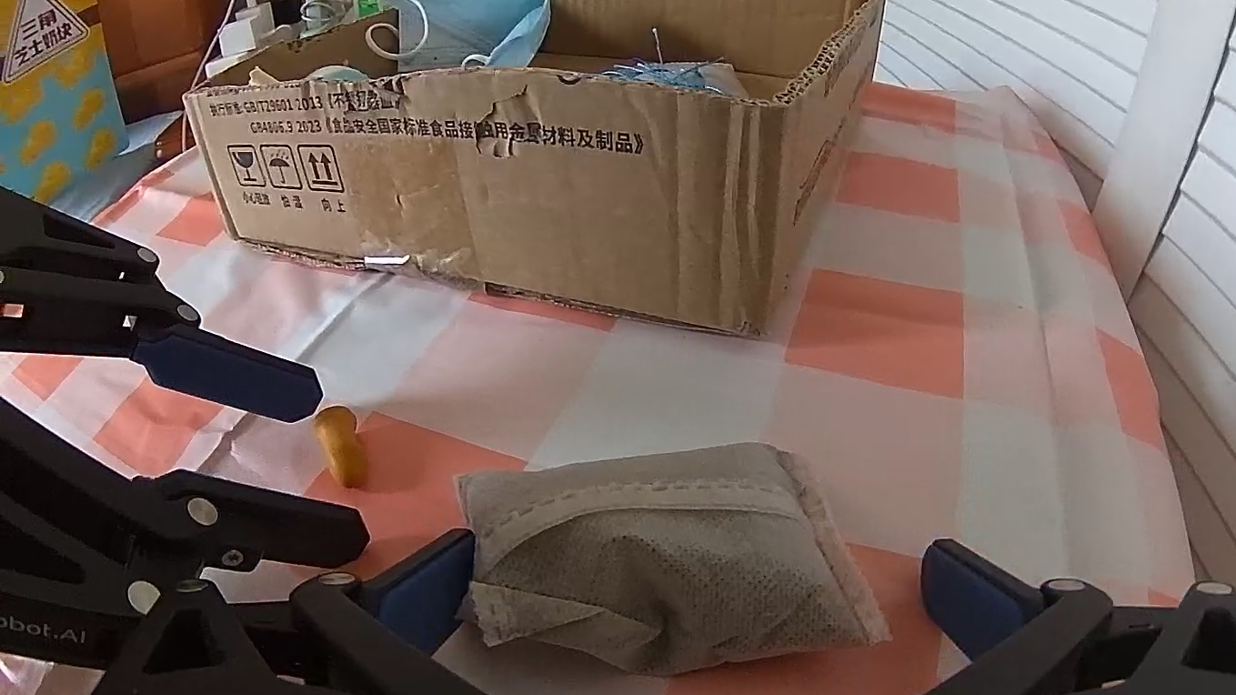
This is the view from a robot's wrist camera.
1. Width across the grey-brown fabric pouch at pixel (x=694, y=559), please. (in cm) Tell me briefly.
The real width of the grey-brown fabric pouch at pixel (x=694, y=559) is roughly 4.3 centimeters.
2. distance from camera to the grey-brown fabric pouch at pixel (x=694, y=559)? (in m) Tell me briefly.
The grey-brown fabric pouch at pixel (x=694, y=559) is at a depth of 0.117 meters.
